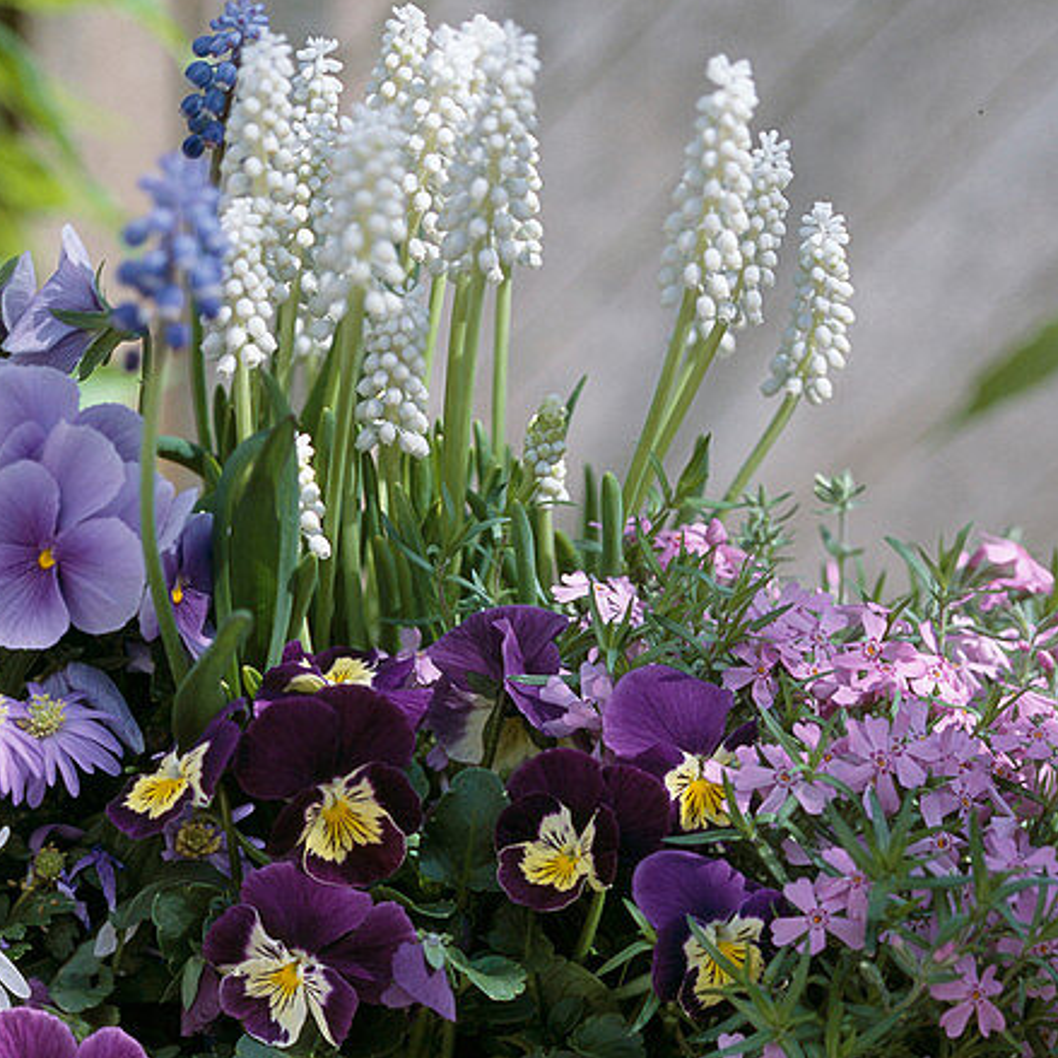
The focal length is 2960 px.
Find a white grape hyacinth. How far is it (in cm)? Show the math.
Pixel: (714, 198)
Edge pixels: (702, 324), (731, 59)
Apparent size = √((731 − 702)² + (324 − 59)²) = 267 px
True size ≈ 6.3 cm
Depth = focal length × true size ÷ apparent size = 2960 × 6.3 ÷ 267 = 69.8 cm
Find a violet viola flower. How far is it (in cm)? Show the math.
Pixel: (309, 960)
Edge pixels: (203, 960), (425, 960)
Apparent size = 425 − 203 = 222 px
True size ≈ 5.1 cm
Depth = focal length × true size ÷ apparent size = 2960 × 5.1 ÷ 222 = 68.0 cm
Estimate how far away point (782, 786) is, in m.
0.684
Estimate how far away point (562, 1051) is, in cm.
71.1
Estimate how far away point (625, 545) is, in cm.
75.7
